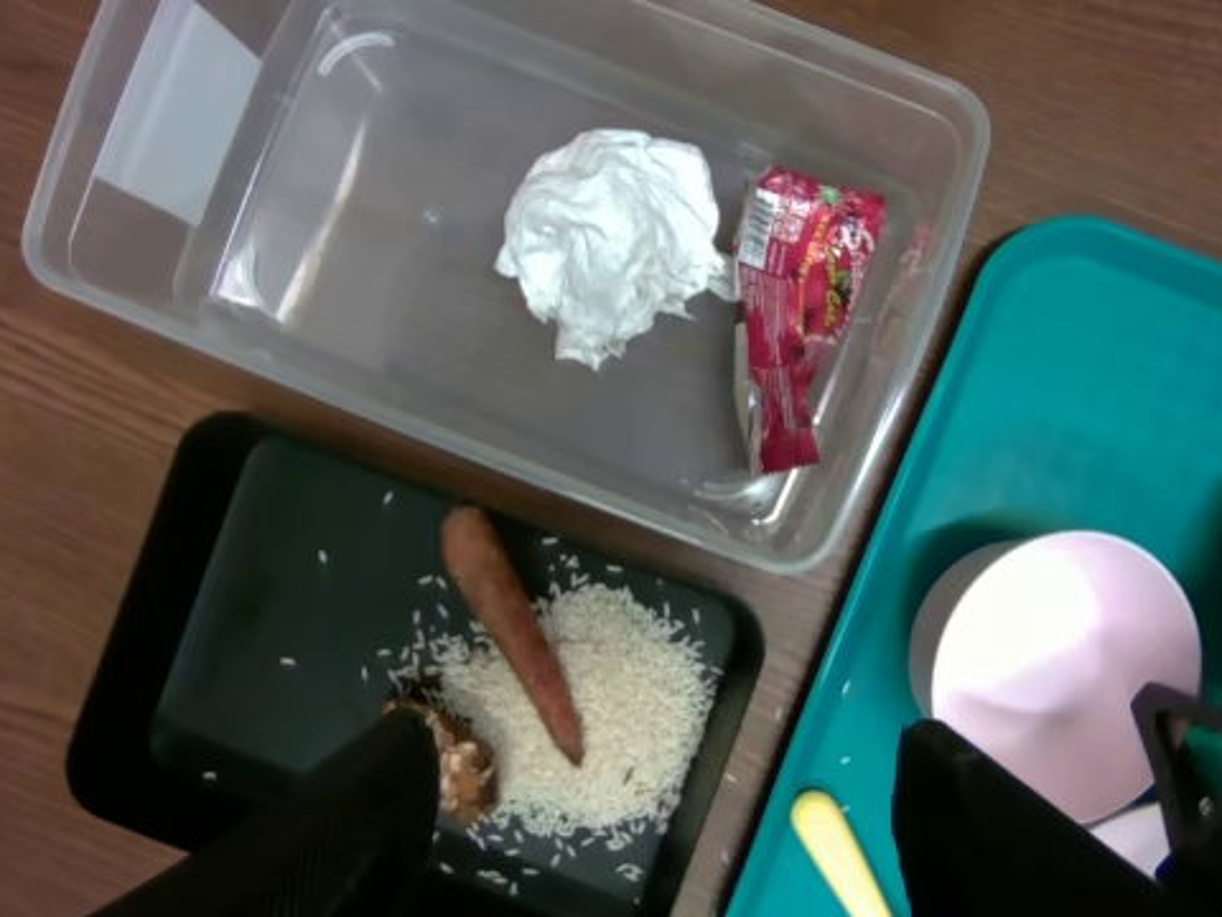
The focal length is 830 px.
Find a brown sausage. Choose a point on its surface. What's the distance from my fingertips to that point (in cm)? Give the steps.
Where the fingertips would meet: pixel (663, 754), depth ≈ 9.5 cm
Brown sausage: pixel (472, 548), depth ≈ 36.5 cm
Ahead = object depth − fingertip depth = 36.5 − 9.5 = 27.0 cm
Right of the fingertips ≈ -8.7 cm
Down from the fingertips ≈ 0.5 cm
Straight-line distance = √(ahead² + right² + down²) = √(27.0² + (-8.7)² + 0.5²) = 28.4 cm
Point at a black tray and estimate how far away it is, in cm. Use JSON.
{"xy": [199, 709], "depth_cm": 39.3}
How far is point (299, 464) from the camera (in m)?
0.40
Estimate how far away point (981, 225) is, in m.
0.39
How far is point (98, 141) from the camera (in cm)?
30.9
